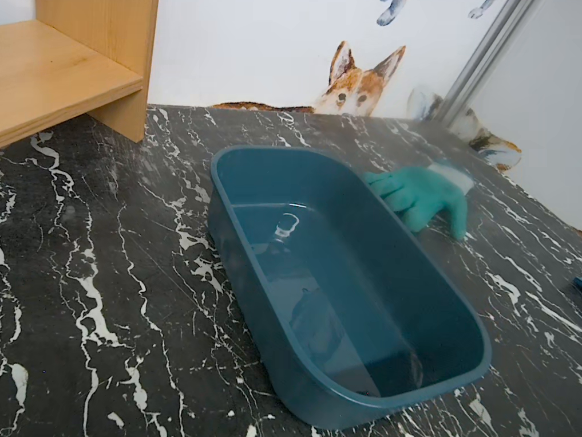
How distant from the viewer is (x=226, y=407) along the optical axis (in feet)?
0.813

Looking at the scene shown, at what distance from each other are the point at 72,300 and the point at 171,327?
0.247ft

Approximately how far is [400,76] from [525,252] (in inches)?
14.03

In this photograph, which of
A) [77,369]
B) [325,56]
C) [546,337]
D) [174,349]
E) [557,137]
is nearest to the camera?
[77,369]

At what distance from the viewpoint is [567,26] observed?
74.0cm

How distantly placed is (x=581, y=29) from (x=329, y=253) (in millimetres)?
612

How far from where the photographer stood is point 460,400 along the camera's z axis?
333 millimetres

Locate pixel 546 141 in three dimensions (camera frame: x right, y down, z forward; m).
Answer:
(0.423, -0.117, 0.754)

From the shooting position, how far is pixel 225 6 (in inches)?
20.08

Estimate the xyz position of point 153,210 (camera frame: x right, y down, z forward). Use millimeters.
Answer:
(-136, -7, 356)

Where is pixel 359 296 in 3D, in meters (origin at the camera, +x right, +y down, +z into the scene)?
(0.060, 0.069, 0.371)

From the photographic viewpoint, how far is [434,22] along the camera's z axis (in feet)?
2.331

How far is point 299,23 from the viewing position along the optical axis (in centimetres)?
58.0

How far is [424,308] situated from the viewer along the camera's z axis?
34.1 cm

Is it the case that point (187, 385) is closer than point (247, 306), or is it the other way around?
point (187, 385)

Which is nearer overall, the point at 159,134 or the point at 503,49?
the point at 159,134

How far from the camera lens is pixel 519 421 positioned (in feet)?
1.125

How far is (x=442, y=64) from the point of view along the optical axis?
0.785 m

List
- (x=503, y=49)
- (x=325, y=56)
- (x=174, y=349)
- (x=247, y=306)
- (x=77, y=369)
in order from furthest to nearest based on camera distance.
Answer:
1. (x=503, y=49)
2. (x=325, y=56)
3. (x=247, y=306)
4. (x=174, y=349)
5. (x=77, y=369)

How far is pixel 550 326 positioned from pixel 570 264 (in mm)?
162

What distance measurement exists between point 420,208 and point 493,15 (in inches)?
17.68

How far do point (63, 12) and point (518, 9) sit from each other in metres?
0.756
